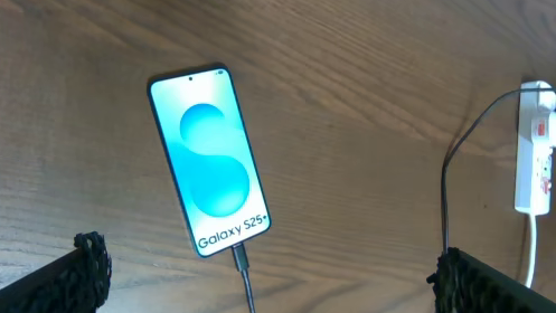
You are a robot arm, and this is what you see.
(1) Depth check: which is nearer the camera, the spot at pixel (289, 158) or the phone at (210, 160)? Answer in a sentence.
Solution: Of the spot at pixel (289, 158) and the phone at (210, 160), the shallower in depth is the phone at (210, 160).
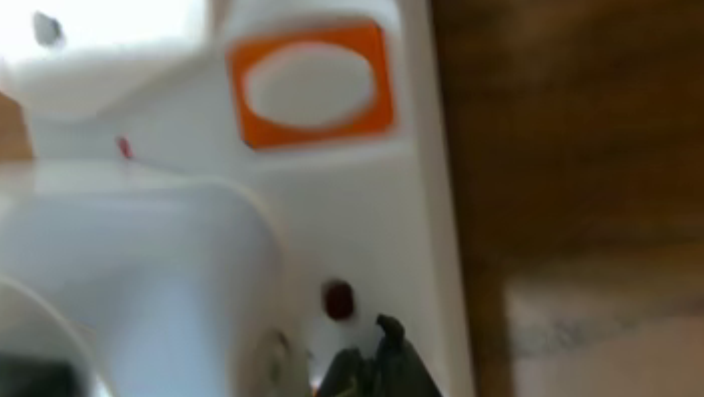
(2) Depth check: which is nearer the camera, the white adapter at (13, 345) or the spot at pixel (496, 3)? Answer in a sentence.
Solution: Of the white adapter at (13, 345) and the spot at pixel (496, 3), the shallower in depth is the white adapter at (13, 345).
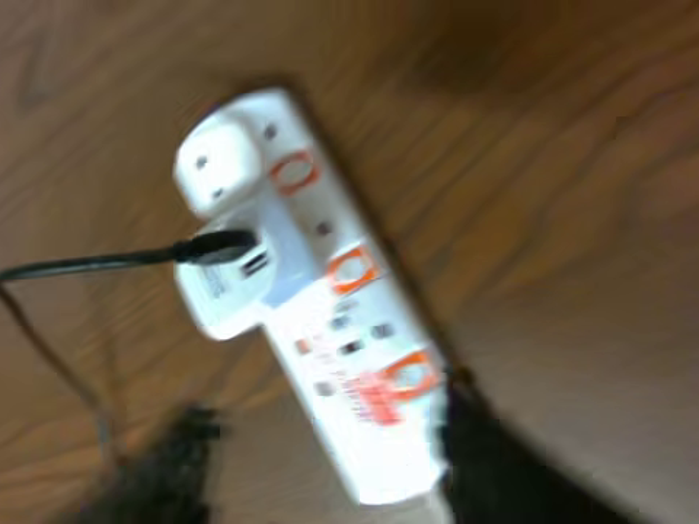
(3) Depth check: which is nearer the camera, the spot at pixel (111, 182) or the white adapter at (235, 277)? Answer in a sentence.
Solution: Of the spot at pixel (111, 182) and the white adapter at (235, 277), the shallower in depth is the white adapter at (235, 277).
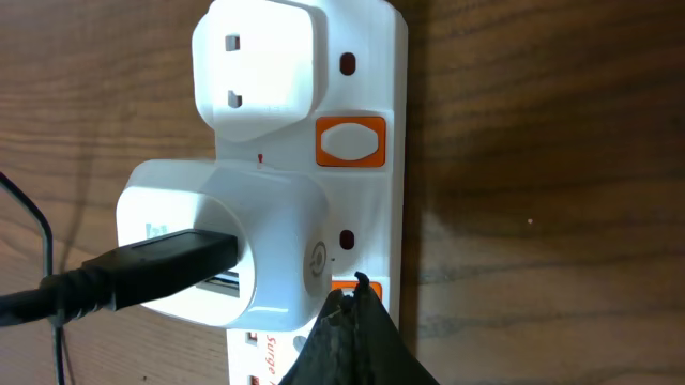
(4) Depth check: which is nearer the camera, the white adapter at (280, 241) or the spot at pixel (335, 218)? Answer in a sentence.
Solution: Of the white adapter at (280, 241) and the spot at pixel (335, 218), the shallower in depth is the white adapter at (280, 241).
